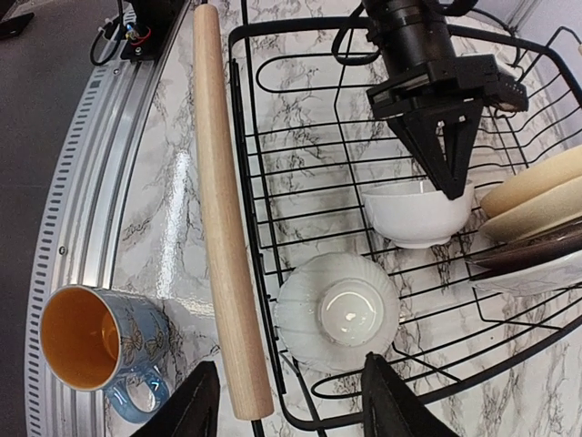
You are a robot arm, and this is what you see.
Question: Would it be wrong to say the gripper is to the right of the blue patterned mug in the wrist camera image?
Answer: No

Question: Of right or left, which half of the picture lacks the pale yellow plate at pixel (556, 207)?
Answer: Left

